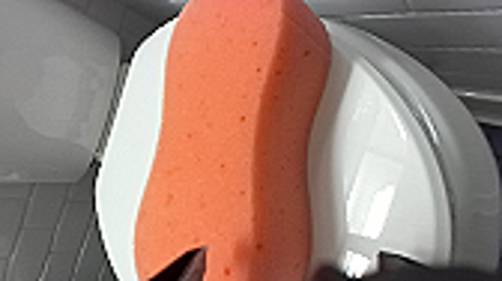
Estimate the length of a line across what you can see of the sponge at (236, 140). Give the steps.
Real span ~ 10.3 cm
Edges: (164, 132), (306, 148)
Span in the image = sqrt((306 - 164)**2 + (148 - 132)**2) = 143 px
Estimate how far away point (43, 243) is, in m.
0.687
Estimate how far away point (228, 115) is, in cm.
15.8
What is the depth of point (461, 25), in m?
0.268
